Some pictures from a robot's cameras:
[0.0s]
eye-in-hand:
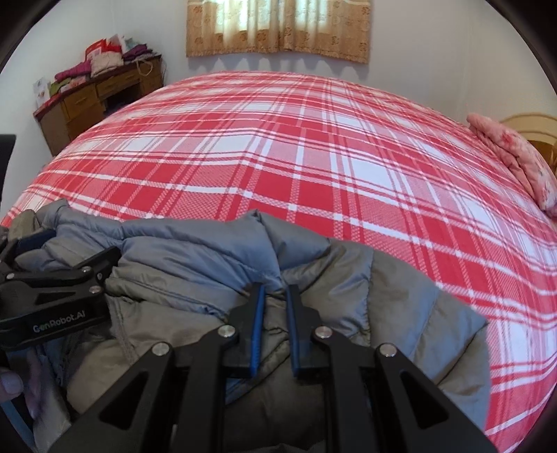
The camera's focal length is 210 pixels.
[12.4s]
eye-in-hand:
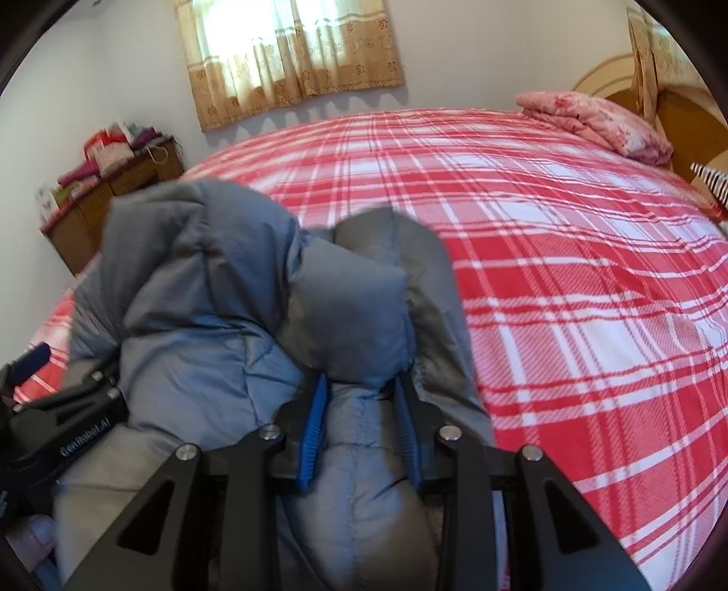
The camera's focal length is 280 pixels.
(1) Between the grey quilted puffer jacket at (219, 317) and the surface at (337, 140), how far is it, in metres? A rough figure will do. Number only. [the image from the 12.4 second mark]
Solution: 0.60
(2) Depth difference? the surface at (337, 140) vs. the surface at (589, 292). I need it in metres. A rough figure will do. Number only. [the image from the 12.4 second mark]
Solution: 0.41
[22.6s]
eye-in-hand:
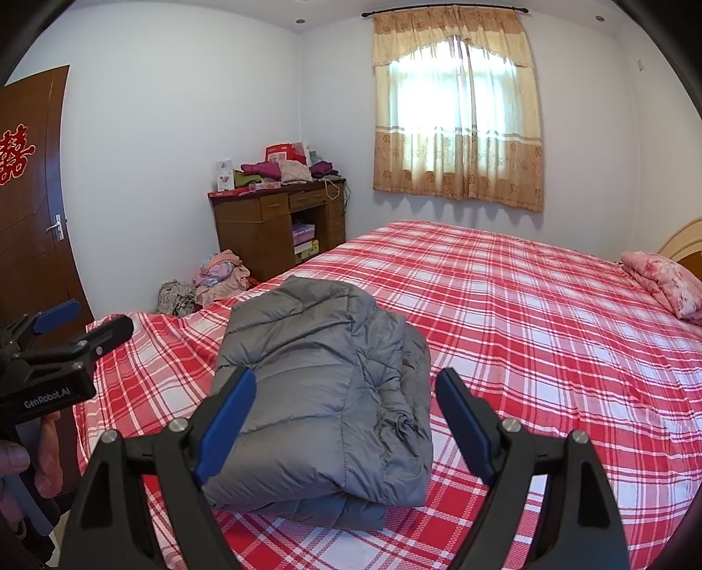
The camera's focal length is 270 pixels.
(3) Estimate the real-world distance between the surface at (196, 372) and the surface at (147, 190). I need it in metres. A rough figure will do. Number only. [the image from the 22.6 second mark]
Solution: 1.75
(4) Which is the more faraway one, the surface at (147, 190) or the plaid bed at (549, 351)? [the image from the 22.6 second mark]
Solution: surface at (147, 190)
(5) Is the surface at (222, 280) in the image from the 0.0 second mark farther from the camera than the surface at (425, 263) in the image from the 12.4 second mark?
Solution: No.
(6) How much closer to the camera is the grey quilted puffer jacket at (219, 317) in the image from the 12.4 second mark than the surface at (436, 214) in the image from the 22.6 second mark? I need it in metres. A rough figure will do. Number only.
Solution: 1.94
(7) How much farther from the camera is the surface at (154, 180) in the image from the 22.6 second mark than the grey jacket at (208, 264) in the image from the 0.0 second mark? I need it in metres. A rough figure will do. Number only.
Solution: 1.32
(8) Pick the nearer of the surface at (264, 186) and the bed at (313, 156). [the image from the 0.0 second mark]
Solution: surface at (264, 186)
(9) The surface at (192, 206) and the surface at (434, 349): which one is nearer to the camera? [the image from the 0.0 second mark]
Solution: surface at (434, 349)
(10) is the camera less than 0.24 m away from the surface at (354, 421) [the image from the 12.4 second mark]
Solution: Yes.
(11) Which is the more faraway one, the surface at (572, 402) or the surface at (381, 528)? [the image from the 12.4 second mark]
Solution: surface at (572, 402)
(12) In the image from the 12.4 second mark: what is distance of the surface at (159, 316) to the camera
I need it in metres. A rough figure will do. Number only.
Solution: 0.10
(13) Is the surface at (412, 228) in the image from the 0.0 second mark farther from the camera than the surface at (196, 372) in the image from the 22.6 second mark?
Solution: No.
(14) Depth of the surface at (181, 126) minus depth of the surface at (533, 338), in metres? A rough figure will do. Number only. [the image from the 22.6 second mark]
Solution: 0.98
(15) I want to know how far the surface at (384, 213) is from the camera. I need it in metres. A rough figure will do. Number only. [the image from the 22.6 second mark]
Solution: 2.28
